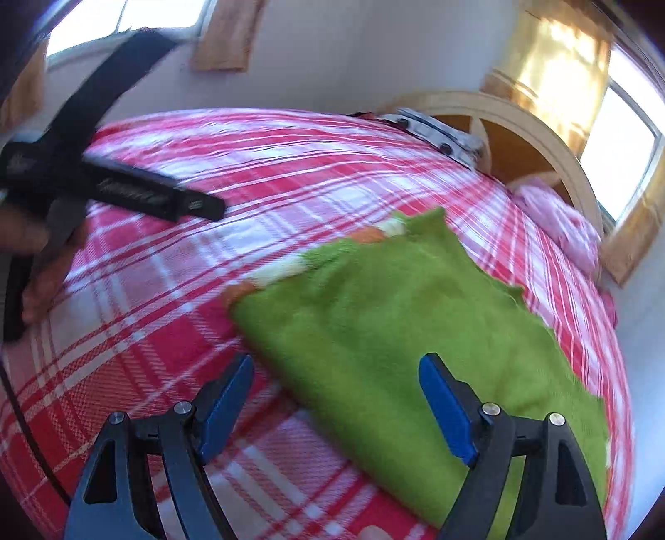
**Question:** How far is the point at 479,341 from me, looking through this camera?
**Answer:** 182 mm from the camera.

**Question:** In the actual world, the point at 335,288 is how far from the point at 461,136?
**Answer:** Roughly 1368 mm in a straight line.

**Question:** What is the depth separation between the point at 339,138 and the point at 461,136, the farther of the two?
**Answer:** Approximately 516 mm.

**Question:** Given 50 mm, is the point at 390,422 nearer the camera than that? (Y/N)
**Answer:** N

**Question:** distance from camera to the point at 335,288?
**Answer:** It's about 160 mm away.

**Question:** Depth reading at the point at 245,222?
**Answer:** It's about 216 mm away.

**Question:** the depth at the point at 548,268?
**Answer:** About 464 mm.

